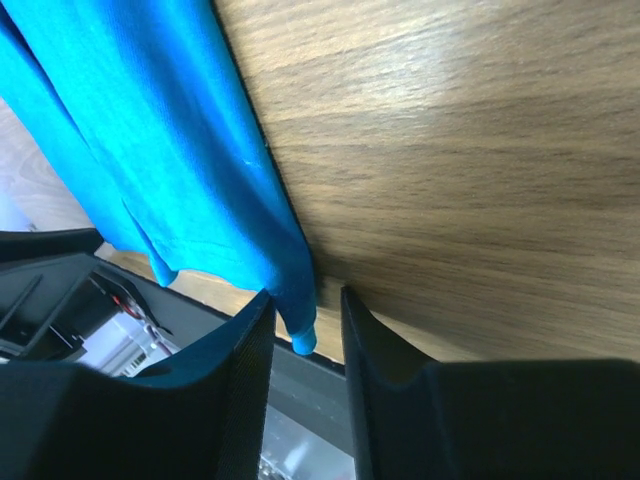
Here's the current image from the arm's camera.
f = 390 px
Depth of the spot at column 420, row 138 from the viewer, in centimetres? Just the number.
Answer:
8.6
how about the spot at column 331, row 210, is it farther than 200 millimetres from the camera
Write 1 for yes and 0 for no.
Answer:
0
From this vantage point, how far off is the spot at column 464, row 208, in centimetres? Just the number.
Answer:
9.1
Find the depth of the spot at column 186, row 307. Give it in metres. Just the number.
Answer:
0.329
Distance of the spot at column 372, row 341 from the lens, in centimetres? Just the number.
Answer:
9.1
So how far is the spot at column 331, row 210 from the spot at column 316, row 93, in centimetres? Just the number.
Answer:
3.8
